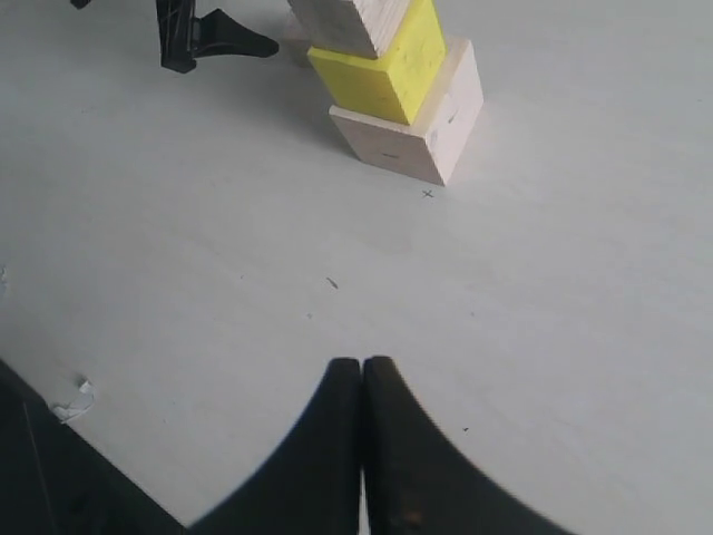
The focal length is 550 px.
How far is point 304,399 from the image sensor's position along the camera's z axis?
0.427m

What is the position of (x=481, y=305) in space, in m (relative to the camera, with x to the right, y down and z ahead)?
(0.094, 0.043, 0.401)

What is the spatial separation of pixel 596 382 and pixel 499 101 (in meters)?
0.228

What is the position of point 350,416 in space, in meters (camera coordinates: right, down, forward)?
(-0.001, 0.028, 0.090)

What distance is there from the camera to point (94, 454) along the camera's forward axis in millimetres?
495

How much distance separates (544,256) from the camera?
0.397 meters

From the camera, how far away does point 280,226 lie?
487mm

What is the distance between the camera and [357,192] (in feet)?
1.544

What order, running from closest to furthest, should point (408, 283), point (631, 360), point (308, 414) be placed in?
point (308, 414), point (631, 360), point (408, 283)

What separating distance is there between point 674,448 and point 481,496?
0.333 m

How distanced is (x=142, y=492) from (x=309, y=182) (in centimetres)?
29.3

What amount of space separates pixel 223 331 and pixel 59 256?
22.3 cm

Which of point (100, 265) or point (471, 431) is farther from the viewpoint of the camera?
point (100, 265)

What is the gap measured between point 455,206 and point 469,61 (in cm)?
10.8

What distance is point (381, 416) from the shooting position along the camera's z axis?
3.54 inches

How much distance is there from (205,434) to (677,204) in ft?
1.285

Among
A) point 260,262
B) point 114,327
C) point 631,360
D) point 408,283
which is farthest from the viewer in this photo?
point 114,327

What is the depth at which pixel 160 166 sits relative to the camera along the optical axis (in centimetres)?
56.2

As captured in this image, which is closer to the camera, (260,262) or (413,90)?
(413,90)

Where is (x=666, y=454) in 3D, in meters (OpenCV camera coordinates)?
(0.188, 0.125, 0.334)

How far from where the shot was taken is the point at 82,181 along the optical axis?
596 millimetres

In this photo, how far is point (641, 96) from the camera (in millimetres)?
410

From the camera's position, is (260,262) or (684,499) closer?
(684,499)
